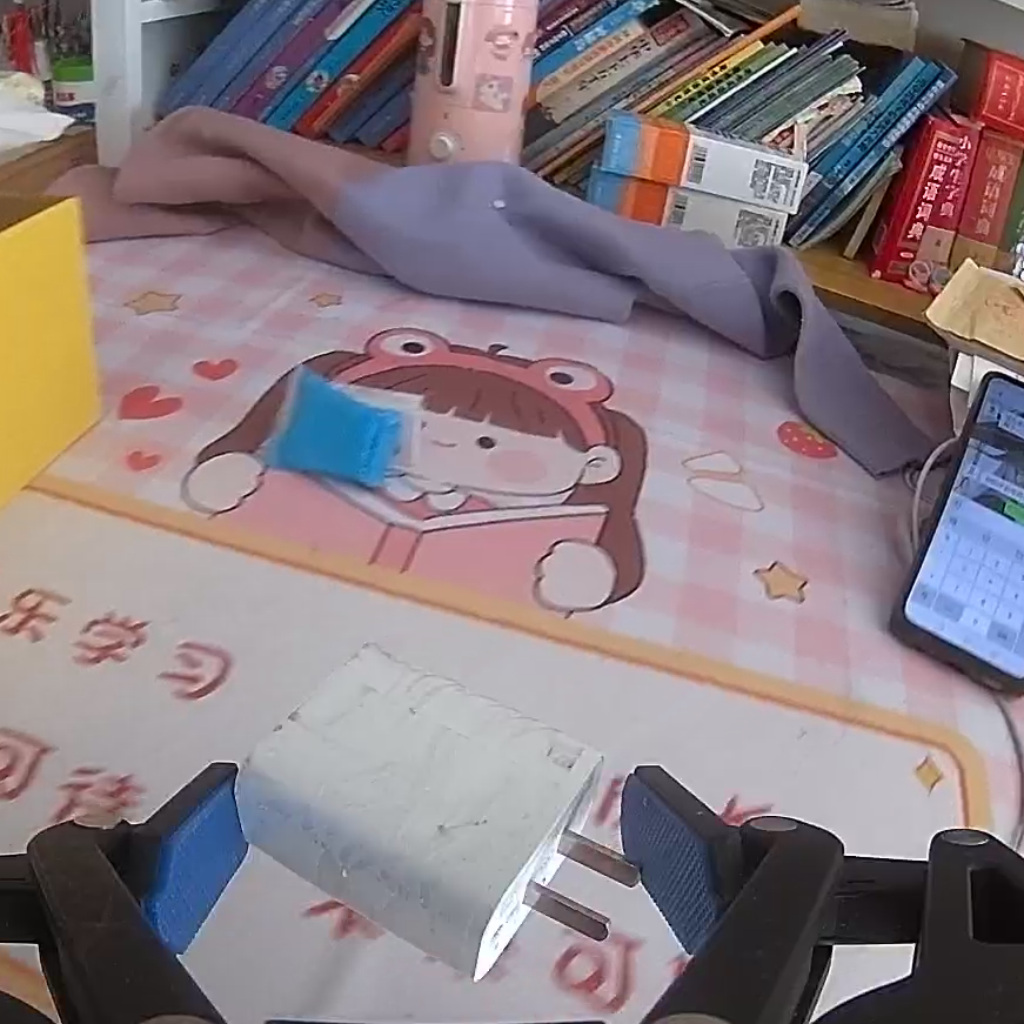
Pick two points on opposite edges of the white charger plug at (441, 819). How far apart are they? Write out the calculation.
True span ≈ 3.9 cm
Opposite edges: (381, 924), (507, 706)
Span in pixels = sqrt((507 - 381)^2 + (924 - 706)^2) = 252 px
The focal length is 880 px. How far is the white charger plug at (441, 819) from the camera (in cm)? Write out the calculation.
Distance from the camera = focal length * true span / span in pixels = 880 * 3.9 / 252 = 13.6 cm
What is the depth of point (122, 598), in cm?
32.6
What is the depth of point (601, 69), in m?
0.580
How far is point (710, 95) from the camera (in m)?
0.560
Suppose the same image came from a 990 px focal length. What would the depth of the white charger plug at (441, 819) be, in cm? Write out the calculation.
Distance from the camera = focal length * true span / span in pixels = 990 * 3.9 / 252 = 15.3 cm
